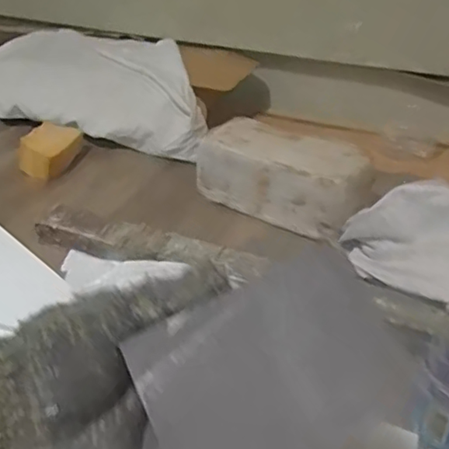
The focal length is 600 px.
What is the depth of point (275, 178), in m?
0.805
